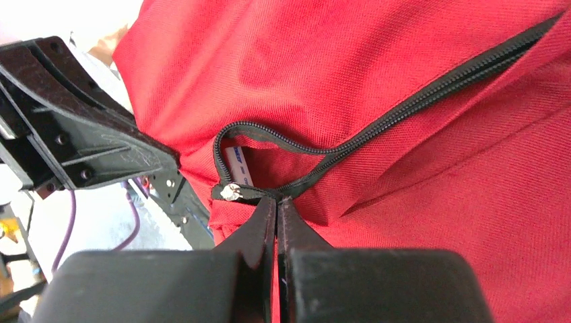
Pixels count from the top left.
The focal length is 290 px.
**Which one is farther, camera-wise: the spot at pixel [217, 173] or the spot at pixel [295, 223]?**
The spot at pixel [217, 173].

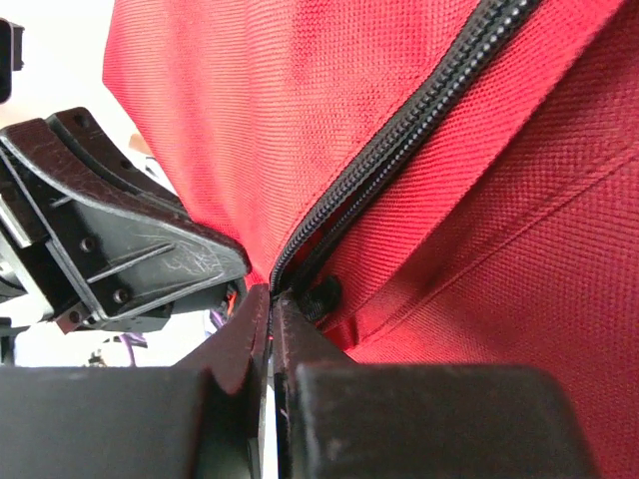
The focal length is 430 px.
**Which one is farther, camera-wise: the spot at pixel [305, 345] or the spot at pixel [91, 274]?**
The spot at pixel [91, 274].

